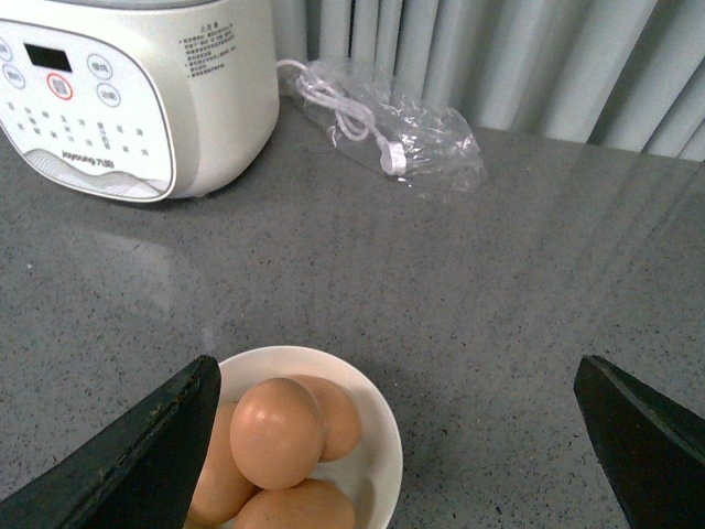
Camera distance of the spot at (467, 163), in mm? 453 mm
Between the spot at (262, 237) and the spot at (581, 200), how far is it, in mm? 341 mm
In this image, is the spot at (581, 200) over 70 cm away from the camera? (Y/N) N
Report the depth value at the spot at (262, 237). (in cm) 39 cm
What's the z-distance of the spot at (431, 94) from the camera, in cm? 54 cm
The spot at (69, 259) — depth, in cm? 35 cm
